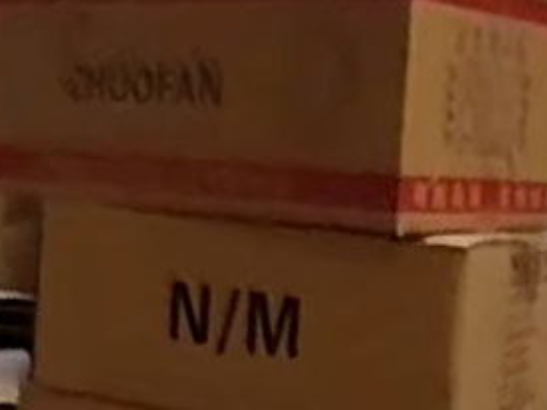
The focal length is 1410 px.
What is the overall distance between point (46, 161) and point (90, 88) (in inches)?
4.99

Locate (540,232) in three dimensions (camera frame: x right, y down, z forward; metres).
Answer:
(0.361, 0.038, 1.939)

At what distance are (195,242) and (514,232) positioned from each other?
44.2cm

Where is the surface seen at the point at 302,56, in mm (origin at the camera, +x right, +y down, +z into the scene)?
(33, -175, 1674)

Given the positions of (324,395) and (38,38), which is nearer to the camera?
(324,395)

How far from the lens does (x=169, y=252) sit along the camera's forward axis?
5.959 ft

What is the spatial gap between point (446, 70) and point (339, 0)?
0.159 metres

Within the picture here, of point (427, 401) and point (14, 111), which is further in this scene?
point (14, 111)

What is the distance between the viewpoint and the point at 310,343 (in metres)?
1.740

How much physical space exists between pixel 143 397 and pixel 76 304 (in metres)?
0.158

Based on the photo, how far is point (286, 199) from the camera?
5.626 feet

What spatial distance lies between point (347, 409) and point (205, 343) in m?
0.203

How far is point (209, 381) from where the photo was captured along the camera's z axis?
1.804 meters

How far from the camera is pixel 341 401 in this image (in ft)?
5.678

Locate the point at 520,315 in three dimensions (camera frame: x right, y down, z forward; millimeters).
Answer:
(328, 148, 1891)

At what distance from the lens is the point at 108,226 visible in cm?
185.7

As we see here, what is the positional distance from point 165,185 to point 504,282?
1.485ft

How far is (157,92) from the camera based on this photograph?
1.823 metres

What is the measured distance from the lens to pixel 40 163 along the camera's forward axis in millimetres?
1930

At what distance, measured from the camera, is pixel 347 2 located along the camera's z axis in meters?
1.638

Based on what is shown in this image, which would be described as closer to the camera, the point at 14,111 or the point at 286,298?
the point at 286,298
